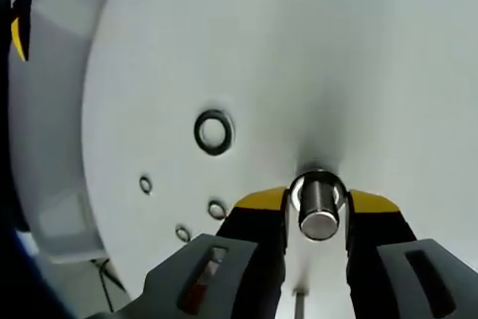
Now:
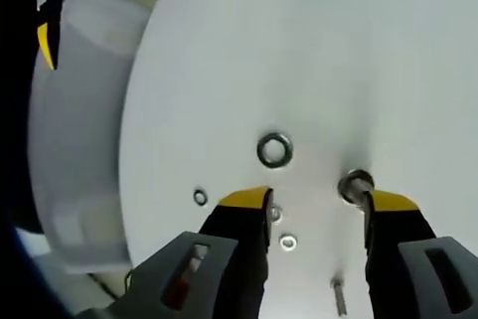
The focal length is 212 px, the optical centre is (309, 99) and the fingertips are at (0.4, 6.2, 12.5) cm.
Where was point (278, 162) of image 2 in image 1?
[218, 146]
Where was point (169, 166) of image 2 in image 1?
[118, 150]
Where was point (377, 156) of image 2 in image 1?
[349, 146]
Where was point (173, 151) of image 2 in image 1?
[120, 133]
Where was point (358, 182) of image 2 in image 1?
[322, 179]
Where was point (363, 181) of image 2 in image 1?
[328, 179]
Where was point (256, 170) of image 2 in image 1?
[197, 155]
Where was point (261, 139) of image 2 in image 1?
[199, 118]
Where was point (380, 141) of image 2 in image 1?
[353, 130]
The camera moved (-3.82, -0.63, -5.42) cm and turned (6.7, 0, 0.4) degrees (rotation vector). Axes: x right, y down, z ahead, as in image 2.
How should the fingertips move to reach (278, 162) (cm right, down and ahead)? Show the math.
In image 1: (218, 146)
Lens distortion: too large to triangulate
Estimated depth ~ 19.7 cm
Right of the camera ~ -3.0 cm
Down from the camera ~ 6.0 cm
From the fingertips = (right, down, depth) - fingertips = (-3.0, 6.0, 19.7) - (0.4, 6.2, 12.5) = (-3.4, -0.2, 7.2) cm
Between the fingers? no
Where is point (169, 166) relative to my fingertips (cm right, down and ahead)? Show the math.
In image 1: (118, 150)
Lens distortion: too large to triangulate
Estimated depth ~ 19.5 cm
Right of the camera ~ -16.0 cm
Down from the camera ~ 7.6 cm
From the fingertips = (right, down, depth) - fingertips = (-16.0, 7.6, 19.5) - (0.4, 6.2, 12.5) = (-16.4, 1.4, 7.0) cm
Between the fingers? no
